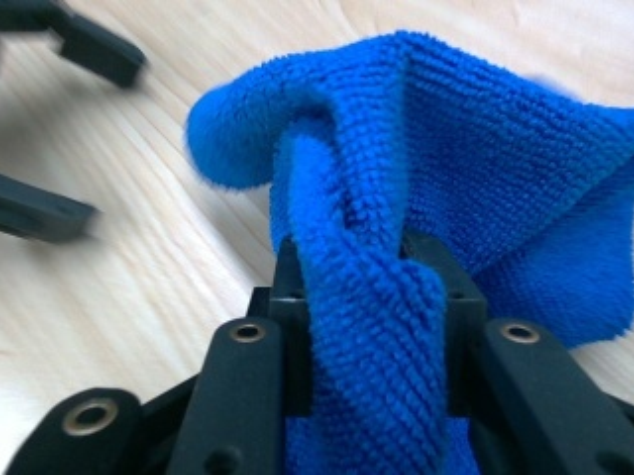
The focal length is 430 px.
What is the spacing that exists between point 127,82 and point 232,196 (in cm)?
10.1

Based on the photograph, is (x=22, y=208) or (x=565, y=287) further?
(x=22, y=208)

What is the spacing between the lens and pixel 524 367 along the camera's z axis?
6.1 centimetres

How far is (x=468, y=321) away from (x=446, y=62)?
51 mm

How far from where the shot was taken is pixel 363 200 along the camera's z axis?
0.079 metres

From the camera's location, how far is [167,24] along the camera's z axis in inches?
10.35

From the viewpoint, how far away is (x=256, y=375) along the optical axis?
61 mm

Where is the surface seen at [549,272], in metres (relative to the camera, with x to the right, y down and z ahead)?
(0.059, 0.009, 0.108)

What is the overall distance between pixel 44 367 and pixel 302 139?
129mm

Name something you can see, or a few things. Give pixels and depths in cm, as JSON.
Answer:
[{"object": "cloth", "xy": [496, 179], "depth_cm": 9.6}]

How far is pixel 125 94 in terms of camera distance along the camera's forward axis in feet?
0.756

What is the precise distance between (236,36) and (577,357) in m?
0.230

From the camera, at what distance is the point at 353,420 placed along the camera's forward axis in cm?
7.2

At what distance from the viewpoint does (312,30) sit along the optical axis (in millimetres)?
242

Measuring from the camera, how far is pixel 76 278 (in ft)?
0.557

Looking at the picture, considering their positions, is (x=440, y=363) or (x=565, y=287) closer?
(x=440, y=363)

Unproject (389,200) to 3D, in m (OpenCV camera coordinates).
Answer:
(0.013, -0.007, 0.080)

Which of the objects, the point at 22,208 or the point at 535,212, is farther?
the point at 22,208
